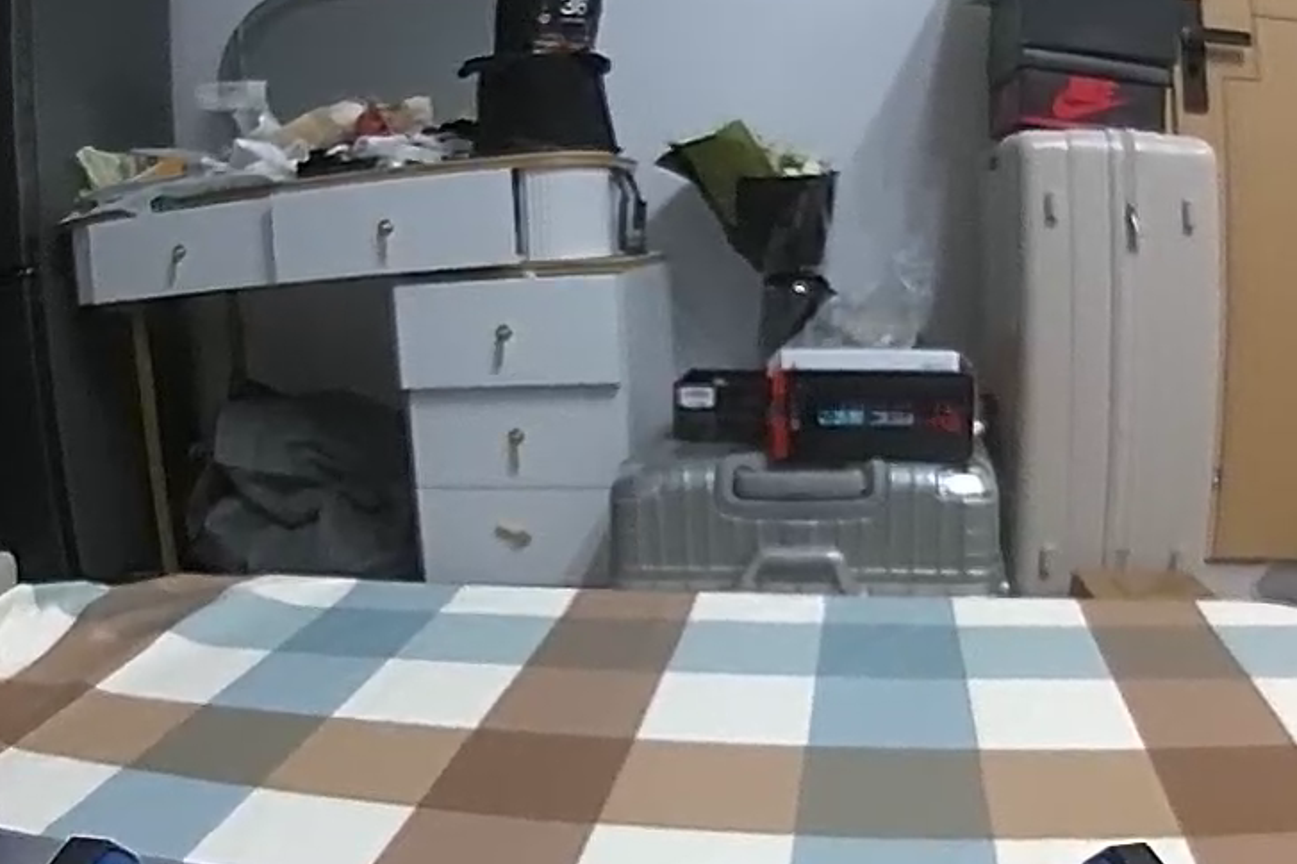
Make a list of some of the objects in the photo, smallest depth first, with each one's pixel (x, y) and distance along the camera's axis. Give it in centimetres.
white suitcase: [1105, 277]; 129.3 cm
silver suitcase: [698, 518]; 130.5 cm
cardboard box: [1035, 91]; 136.5 cm
white drawer cabinet: [461, 218]; 149.6 cm
black bucket: [525, 102]; 151.2 cm
white drawer cabinet: [611, 329]; 151.9 cm
white drawer cabinet: [562, 436]; 157.8 cm
white drawer cabinet: [222, 245]; 159.1 cm
white drawer cabinet: [541, 536]; 162.8 cm

